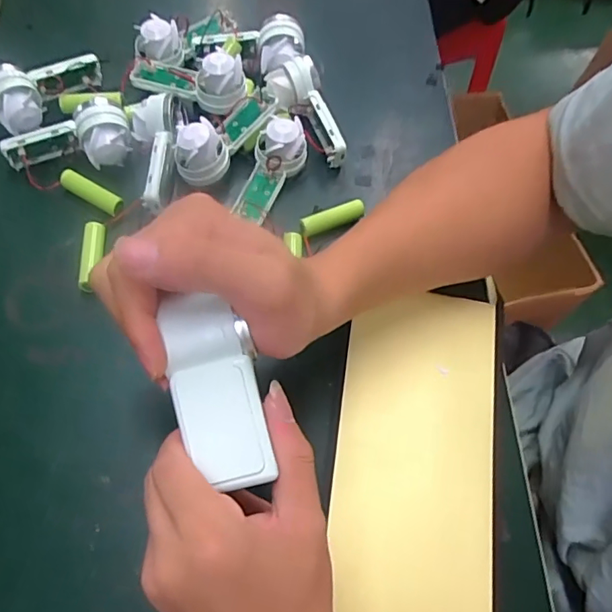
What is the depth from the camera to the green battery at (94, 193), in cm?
37.5
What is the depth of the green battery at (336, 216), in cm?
38.0
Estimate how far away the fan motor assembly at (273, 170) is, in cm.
38.6
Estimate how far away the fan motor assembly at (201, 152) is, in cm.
37.3
